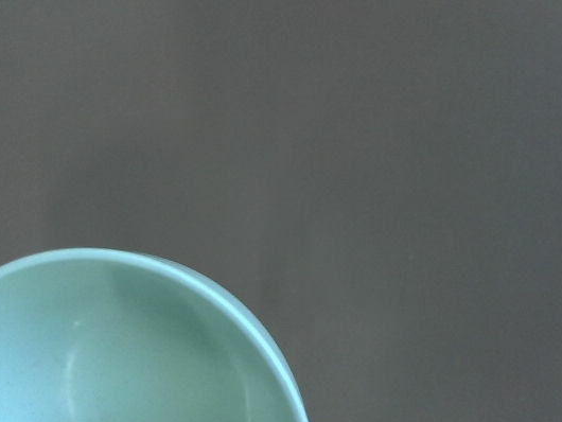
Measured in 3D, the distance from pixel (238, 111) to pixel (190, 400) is 5.1 inches.
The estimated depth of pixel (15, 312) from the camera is 6.8 inches.
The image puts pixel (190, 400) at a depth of 7.4 inches.
